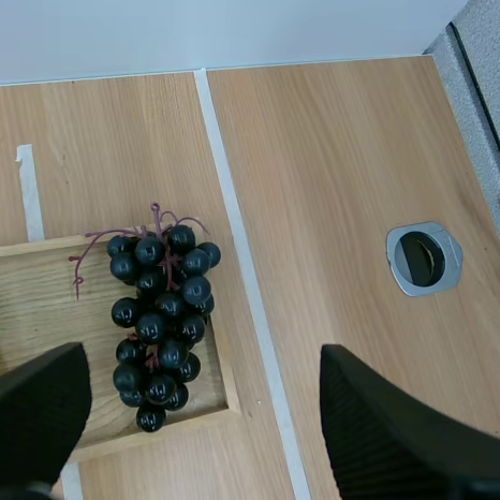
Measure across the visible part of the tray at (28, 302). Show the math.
True span ~ 15.8 cm
Edge pixels: (81, 236), (117, 450)
Apparent span = sqrt((117 - 81)**2 + (450 - 236)**2) = 217 px
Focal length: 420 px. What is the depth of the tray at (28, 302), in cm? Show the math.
Depth = focal length * true span / apparent span = 420 * 15.8 / 217 = 30.6 cm
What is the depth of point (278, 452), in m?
0.333
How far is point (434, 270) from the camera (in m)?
0.402
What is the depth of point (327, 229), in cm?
38.9
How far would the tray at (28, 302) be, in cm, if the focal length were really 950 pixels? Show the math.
Depth = focal length * true span / apparent span = 950 * 15.8 / 217 = 69.2 cm
